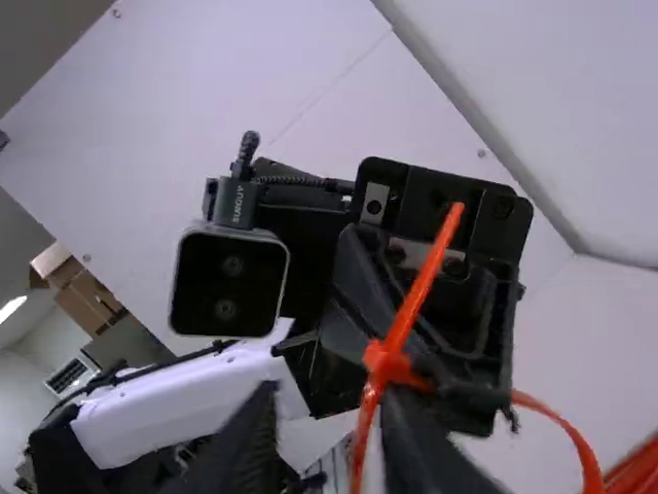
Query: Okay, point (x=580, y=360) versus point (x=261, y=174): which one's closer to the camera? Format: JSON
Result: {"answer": "point (x=261, y=174)"}
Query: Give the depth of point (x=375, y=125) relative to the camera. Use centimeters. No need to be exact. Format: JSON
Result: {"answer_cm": 80}
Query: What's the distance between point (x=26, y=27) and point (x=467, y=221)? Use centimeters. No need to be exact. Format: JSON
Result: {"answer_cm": 86}
